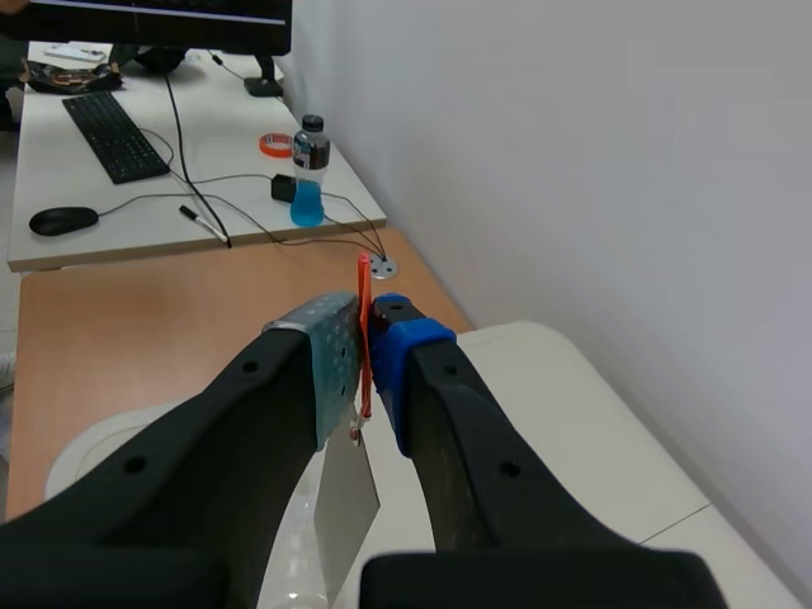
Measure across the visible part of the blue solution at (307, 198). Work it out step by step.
Actual span ≈ 9.2 cm
Edge pixels: (307, 182), (307, 226)
Span in pixels = 226 - 182 = 44 px
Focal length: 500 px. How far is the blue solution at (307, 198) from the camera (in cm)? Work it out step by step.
Distance from the camera = focal length * actual span / span in pixels = 500 * 9.2 / 44 = 104.5 cm
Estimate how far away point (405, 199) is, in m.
1.070
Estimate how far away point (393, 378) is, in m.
0.106
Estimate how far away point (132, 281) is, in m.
0.840
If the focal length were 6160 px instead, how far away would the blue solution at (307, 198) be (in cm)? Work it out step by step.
Distance from the camera = focal length * actual span / span in pixels = 6160 * 9.2 / 44 = 1288.0 cm
